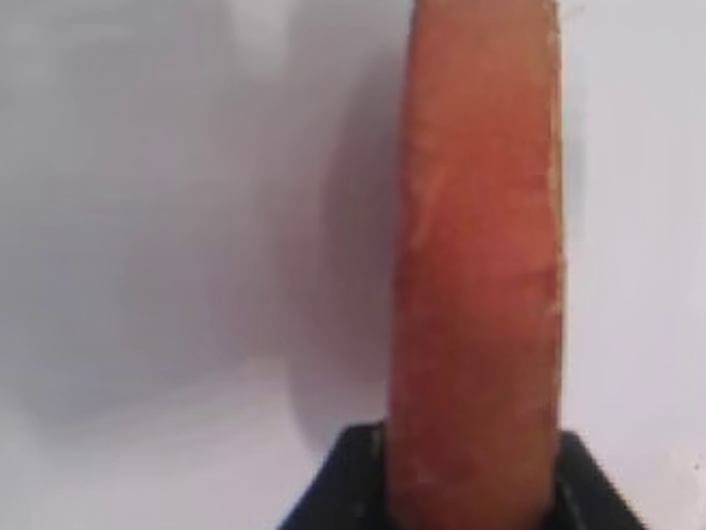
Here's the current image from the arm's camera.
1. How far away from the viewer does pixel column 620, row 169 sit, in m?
0.19 m
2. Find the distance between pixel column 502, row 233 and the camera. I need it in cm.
9 cm
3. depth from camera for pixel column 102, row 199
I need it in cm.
15 cm
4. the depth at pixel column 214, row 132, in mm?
156 mm
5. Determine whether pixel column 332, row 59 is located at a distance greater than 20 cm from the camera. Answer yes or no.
no
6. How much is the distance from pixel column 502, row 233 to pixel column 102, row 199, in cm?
8 cm
